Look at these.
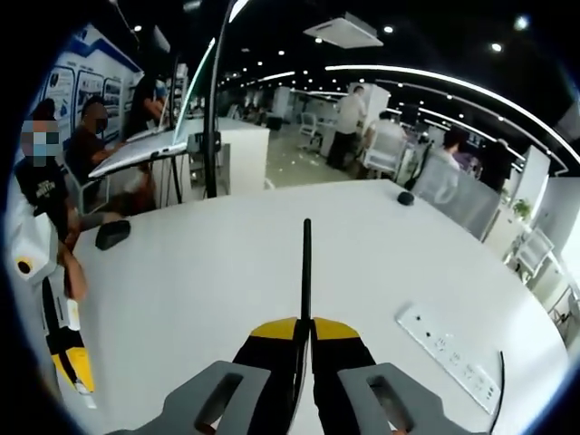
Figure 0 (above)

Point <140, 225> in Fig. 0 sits 0.32 m from the camera.
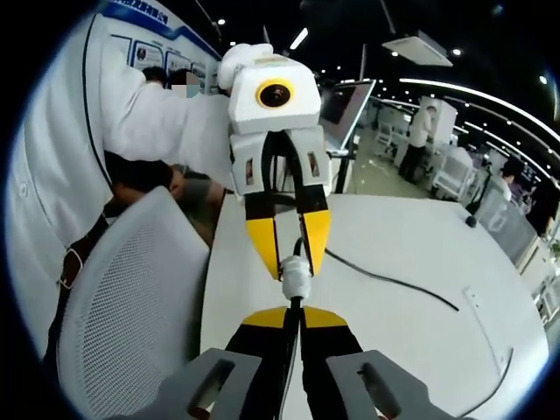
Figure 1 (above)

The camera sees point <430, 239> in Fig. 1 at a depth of 0.44 m.
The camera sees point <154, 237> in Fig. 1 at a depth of 0.24 m.
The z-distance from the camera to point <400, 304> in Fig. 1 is 0.28 m.
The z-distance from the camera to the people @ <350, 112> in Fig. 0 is 2.79 m.
